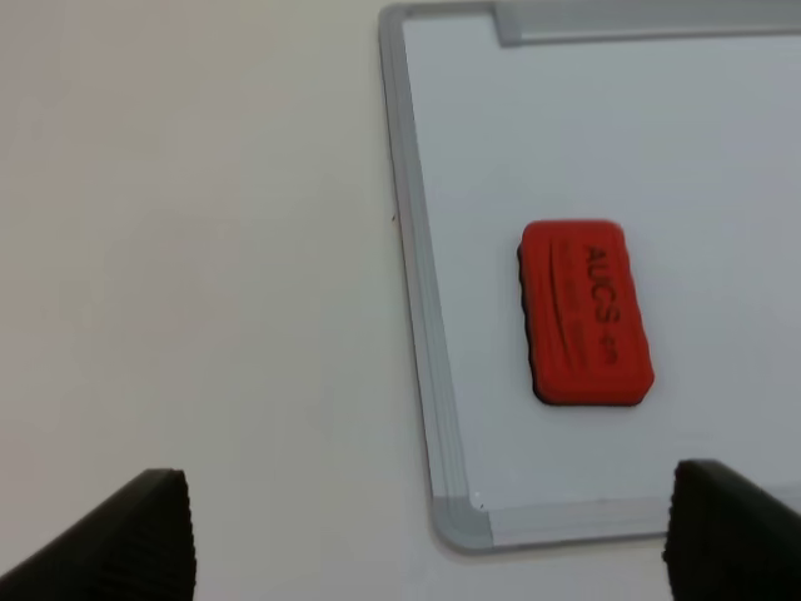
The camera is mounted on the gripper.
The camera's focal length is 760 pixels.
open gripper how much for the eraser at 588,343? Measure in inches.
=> I'd say 2.3 in.
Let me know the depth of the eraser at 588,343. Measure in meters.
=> About 0.390 m.
